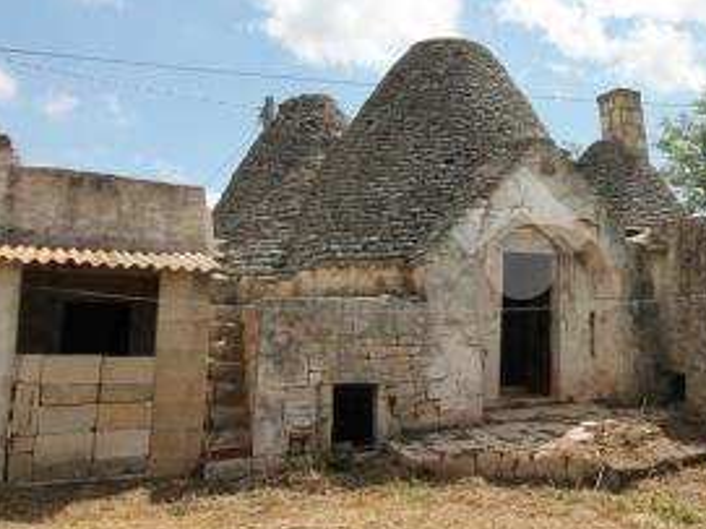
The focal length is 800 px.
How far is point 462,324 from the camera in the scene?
1022cm

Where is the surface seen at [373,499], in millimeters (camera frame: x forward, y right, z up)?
(8077, 255, -2305)

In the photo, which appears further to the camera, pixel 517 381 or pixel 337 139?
pixel 337 139

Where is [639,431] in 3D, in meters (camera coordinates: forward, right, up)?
(9.03, 3.39, -1.99)

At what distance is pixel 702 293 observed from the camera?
9896mm

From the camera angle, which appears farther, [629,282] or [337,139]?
[337,139]

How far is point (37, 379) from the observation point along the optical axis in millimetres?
9774

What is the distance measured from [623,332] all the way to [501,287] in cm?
194

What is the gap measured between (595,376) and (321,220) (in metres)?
4.56

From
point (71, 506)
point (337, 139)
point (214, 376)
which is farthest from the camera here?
point (337, 139)

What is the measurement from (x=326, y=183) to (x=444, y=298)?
138 inches

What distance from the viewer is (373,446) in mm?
9676

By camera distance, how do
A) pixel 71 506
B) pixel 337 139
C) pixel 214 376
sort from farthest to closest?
pixel 337 139 > pixel 214 376 > pixel 71 506

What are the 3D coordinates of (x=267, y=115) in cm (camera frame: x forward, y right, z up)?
(1699, -164, 306)

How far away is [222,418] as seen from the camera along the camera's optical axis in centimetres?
993

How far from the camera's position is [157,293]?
11181 millimetres

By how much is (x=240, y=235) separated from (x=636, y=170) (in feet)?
22.3

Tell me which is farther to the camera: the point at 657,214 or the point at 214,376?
the point at 657,214

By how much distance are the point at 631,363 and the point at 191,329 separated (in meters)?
5.89

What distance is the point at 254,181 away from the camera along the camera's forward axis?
14940 mm

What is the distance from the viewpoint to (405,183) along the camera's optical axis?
1143 cm

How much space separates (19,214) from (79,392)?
2.55m

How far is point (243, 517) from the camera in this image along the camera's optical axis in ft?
25.9
